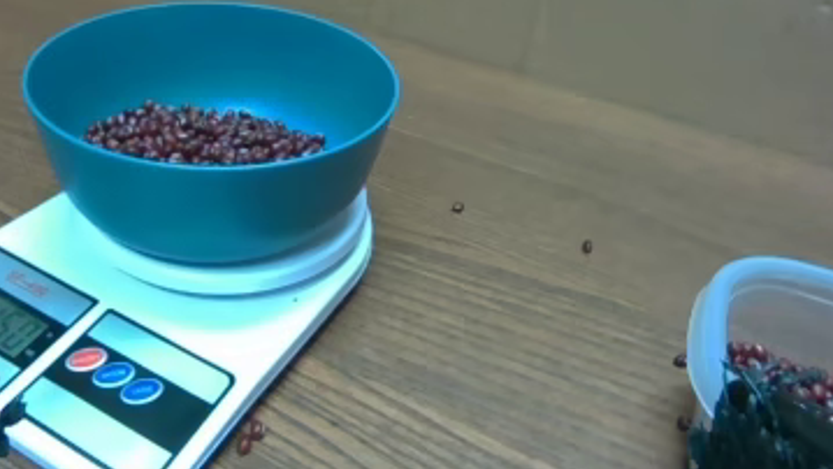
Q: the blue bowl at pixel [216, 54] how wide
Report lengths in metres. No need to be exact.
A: 0.14
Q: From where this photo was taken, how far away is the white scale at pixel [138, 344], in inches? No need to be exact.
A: 12
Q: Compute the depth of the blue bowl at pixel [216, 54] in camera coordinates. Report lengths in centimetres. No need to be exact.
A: 42
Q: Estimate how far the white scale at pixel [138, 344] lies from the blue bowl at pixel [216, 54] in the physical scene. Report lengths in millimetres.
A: 175
